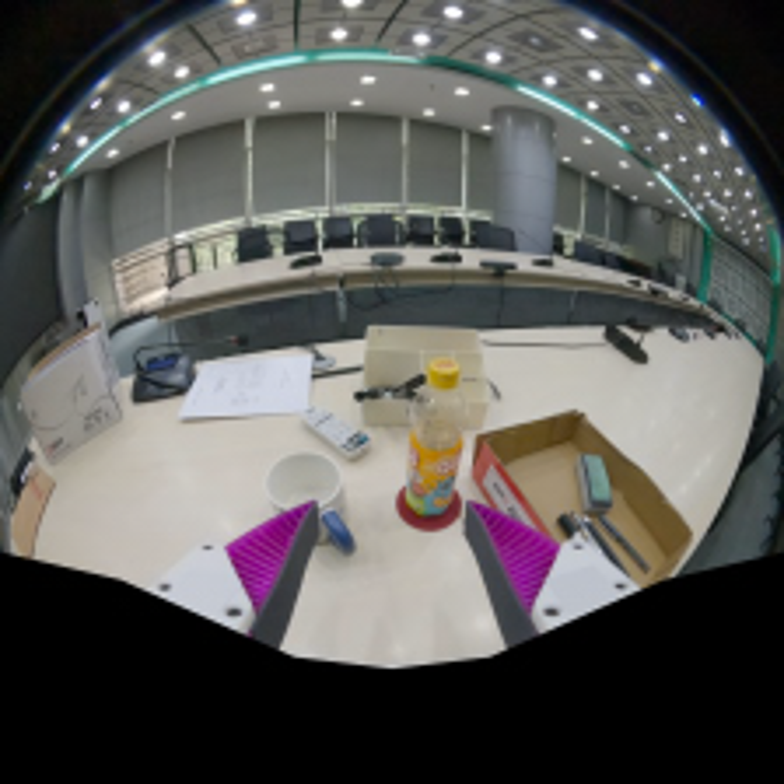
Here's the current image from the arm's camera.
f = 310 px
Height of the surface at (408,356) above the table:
8.8cm
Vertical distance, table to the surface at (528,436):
4.5cm
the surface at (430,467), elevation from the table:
10.4cm
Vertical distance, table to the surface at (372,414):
2.6cm
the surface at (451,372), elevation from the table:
21.2cm
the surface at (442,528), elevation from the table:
0.0cm
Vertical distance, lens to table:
35.1cm
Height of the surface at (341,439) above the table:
2.2cm
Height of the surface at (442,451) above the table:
12.6cm
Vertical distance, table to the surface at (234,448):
0.0cm
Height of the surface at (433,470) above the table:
9.9cm
